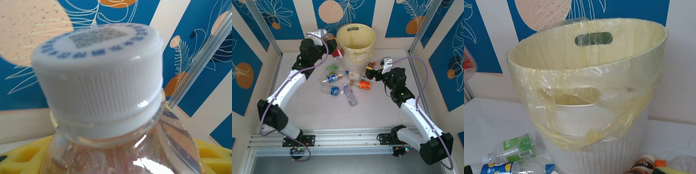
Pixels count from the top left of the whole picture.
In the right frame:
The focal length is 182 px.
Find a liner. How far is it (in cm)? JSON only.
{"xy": [550, 92], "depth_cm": 23.2}
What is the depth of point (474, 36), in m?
0.657
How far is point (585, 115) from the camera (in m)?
0.250
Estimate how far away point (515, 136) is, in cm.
58.9
